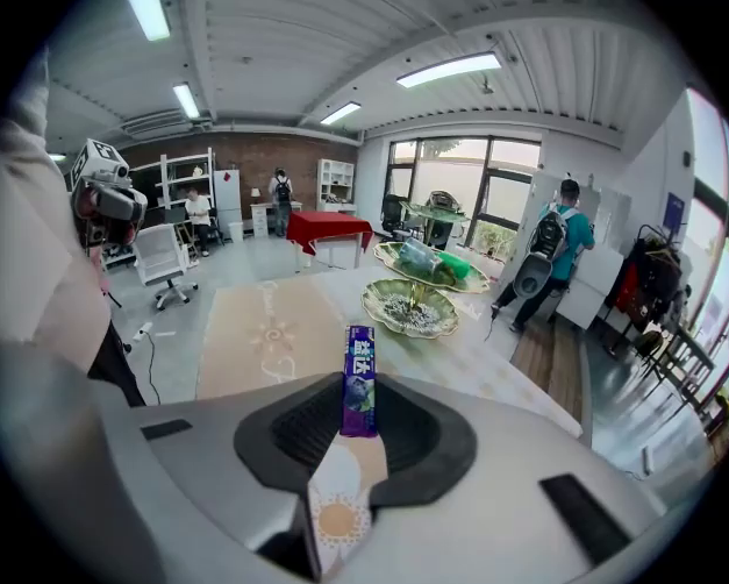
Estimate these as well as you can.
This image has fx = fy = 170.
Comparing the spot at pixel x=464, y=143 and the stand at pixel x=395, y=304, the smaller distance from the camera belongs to the stand at pixel x=395, y=304.
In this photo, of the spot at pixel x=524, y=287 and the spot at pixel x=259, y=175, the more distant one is the spot at pixel x=259, y=175.
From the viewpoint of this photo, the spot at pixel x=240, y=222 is 3.15 metres away.
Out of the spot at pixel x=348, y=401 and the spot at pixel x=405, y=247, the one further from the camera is the spot at pixel x=405, y=247.
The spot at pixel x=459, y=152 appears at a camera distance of 2.68 metres.
